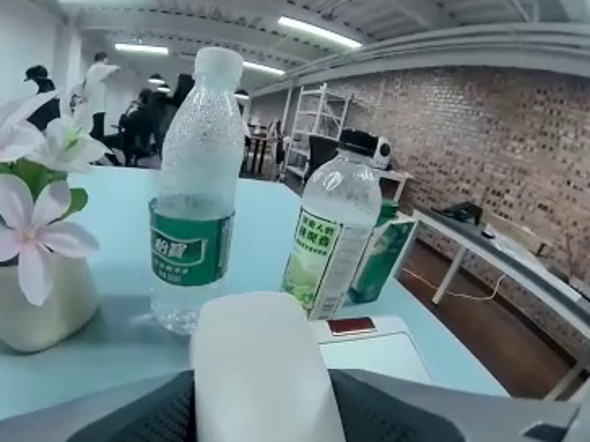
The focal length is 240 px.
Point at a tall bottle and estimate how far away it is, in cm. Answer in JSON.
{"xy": [197, 160], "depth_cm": 15.6}
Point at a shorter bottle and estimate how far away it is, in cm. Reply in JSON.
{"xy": [332, 242], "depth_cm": 18.6}
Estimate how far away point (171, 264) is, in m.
0.177
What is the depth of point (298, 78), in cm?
537.7
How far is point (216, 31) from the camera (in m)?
3.929
